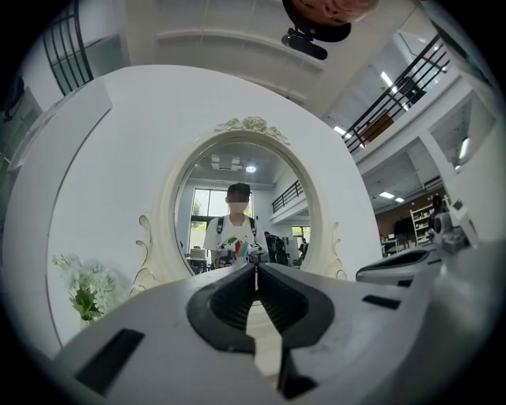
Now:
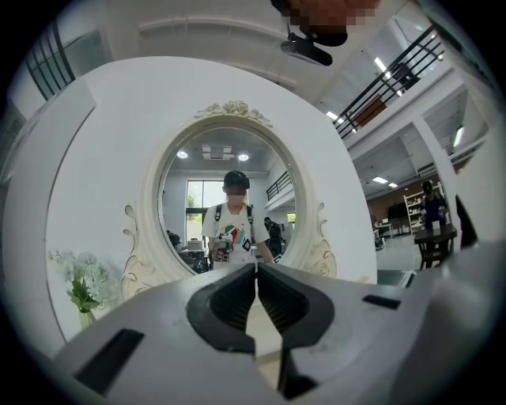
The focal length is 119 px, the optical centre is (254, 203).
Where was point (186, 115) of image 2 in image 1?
[206, 127]
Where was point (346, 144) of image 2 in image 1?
[355, 159]
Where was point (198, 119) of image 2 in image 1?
[218, 133]
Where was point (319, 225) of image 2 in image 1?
[333, 244]
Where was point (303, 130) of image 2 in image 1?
[317, 147]
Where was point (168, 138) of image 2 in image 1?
[187, 150]
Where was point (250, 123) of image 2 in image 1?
[268, 140]
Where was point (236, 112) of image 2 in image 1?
[255, 128]
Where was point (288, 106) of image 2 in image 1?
[302, 123]
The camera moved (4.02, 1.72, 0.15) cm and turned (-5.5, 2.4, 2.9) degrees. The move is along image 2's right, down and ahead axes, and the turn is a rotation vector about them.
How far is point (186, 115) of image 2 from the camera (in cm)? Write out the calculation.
In image 1: (206, 127)
Lens distortion: too large to triangulate
Depth ≈ 35.7 cm
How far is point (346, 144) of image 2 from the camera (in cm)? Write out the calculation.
In image 1: (355, 159)
Lens distortion: too large to triangulate
Depth ≈ 203.3 cm
